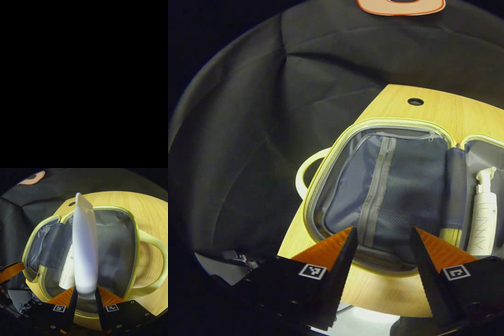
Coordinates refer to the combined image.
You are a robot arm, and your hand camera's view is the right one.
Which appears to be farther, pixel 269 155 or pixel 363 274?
pixel 269 155

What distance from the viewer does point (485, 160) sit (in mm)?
207

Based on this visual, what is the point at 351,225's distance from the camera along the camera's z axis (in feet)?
0.745

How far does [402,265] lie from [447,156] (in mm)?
223

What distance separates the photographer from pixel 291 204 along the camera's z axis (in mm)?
826

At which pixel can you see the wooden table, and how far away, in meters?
(487, 121), 0.271 meters

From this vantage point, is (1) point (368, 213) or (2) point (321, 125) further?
(2) point (321, 125)

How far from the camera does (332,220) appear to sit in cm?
23.9

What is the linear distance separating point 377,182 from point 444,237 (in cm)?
15.5

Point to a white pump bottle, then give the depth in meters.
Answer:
(482, 219), 0.135 meters

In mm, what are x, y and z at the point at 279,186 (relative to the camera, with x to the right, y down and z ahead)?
(-297, 102, 734)

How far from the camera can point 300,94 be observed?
575 millimetres

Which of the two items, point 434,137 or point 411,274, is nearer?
point 411,274

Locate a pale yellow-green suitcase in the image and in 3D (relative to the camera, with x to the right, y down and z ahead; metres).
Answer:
(328, 158), at (-0.013, -0.019, 0.262)

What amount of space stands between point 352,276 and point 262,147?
0.607 m

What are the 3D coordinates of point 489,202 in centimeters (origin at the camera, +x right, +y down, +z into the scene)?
(24.4, 6.8, 14.0)

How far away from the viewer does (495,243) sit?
0.379ft

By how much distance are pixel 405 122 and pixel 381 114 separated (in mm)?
155

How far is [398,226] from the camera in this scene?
0.198 meters

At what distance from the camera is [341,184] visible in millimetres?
271
